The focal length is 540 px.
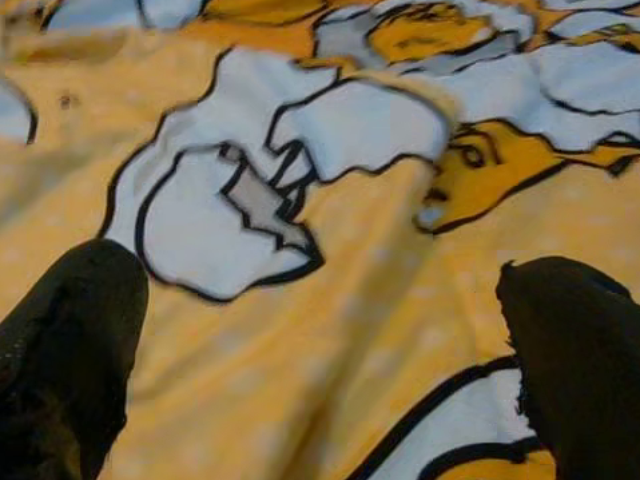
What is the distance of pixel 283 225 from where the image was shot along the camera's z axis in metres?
0.280

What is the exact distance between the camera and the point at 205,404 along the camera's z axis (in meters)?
0.214

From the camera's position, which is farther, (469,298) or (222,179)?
(222,179)

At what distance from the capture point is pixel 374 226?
0.271m

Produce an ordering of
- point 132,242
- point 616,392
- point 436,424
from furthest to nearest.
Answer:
point 132,242 → point 436,424 → point 616,392

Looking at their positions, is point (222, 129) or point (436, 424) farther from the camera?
point (222, 129)

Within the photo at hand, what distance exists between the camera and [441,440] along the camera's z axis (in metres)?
0.202

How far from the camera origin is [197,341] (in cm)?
23.4

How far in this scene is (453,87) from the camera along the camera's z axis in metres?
0.396

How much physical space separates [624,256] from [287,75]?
230 millimetres

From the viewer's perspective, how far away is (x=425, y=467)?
0.195 metres

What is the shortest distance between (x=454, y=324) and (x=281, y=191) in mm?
117

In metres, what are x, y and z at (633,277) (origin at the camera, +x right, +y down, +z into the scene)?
(0.140, 0.017, 0.253)

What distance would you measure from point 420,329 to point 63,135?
254 mm

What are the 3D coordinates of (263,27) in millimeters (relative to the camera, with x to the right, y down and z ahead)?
(-52, -196, 495)

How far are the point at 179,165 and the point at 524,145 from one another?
20.9 cm

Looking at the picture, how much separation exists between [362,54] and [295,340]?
30.3 centimetres

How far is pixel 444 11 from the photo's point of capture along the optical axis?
0.517 m

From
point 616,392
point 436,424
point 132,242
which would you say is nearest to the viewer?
point 616,392

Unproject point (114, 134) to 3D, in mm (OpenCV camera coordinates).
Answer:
(-134, -69, 346)

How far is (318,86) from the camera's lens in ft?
1.179

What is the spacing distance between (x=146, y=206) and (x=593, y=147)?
0.265 meters

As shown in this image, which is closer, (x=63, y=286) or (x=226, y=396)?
(x=63, y=286)
